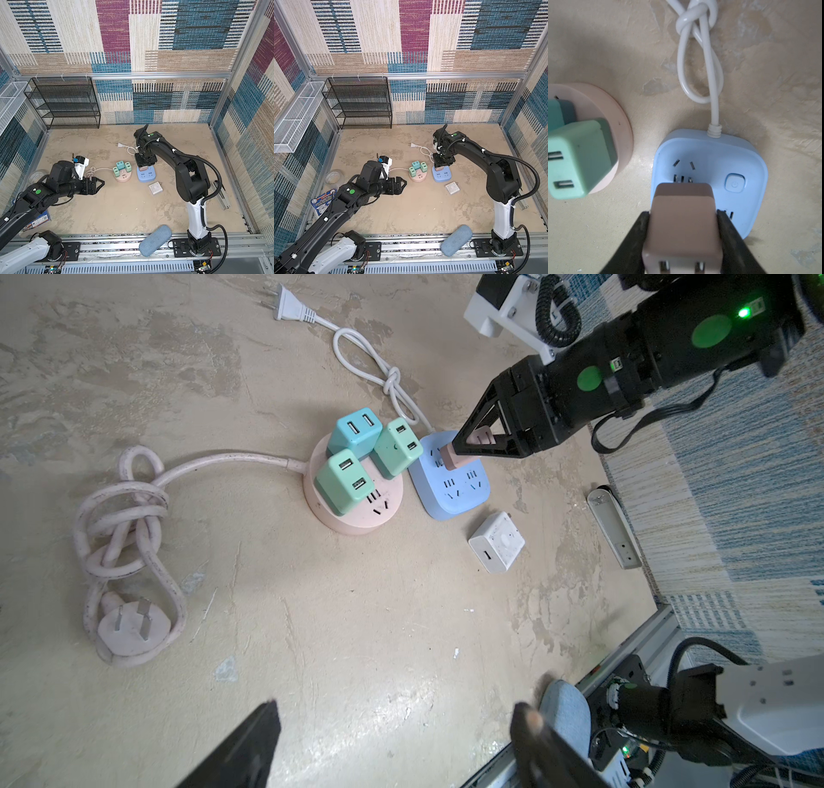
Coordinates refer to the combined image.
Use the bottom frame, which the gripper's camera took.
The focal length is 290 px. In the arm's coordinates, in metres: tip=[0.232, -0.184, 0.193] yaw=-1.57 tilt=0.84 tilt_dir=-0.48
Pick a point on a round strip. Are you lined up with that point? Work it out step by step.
Round strip: pixel (352, 523)
Spot straight below the gripper: (295, 637)
Gap right in the picture ≈ 0.041 m
Gap up in the picture ≈ 0.095 m
Picture right, in the arm's axes = (cos(yaw), sin(yaw)) = (cos(-1.57), sin(-1.57)) = (0.001, -1.000)
Picture up, in the arm's axes = (-sin(yaw), cos(yaw)) = (1.000, 0.001)
Move = gap right × picture right + gap up × picture up = 0.041 × (0.001, -1.000) + 0.095 × (1.000, 0.001) = (0.095, -0.041) m
New position = tip + move = (0.232, -0.184) + (0.095, -0.041) = (0.327, -0.225) m
Length of the move = √(0.095² + (-0.041)²) = 0.103 m
Lined up (within 0.02 m)? 0.103 ≥ 0.02, so no
